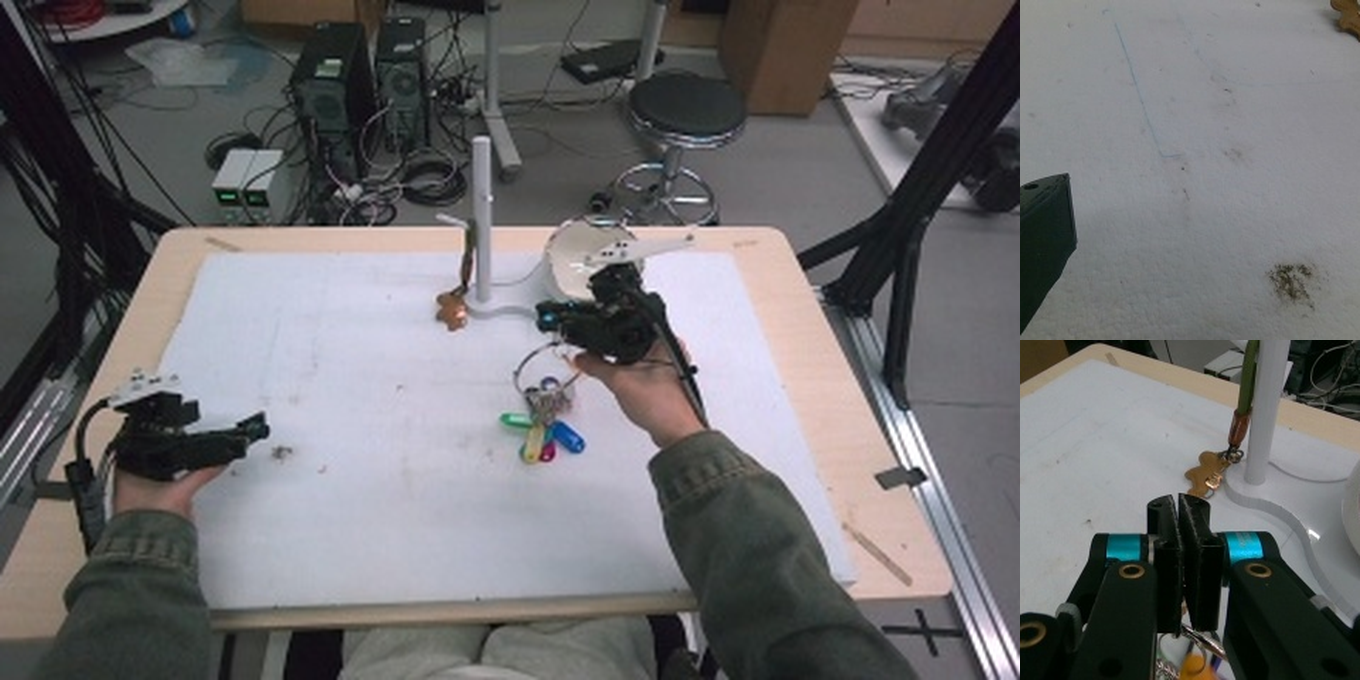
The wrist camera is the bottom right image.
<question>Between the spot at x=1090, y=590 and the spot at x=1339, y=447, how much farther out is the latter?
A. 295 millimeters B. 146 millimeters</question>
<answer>A</answer>
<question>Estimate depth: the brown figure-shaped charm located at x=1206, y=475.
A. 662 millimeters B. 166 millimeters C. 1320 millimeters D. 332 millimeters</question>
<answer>D</answer>
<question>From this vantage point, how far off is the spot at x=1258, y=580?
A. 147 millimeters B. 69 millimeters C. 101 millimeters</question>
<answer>B</answer>
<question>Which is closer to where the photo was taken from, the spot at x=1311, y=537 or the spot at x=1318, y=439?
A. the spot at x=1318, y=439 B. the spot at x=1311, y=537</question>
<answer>B</answer>
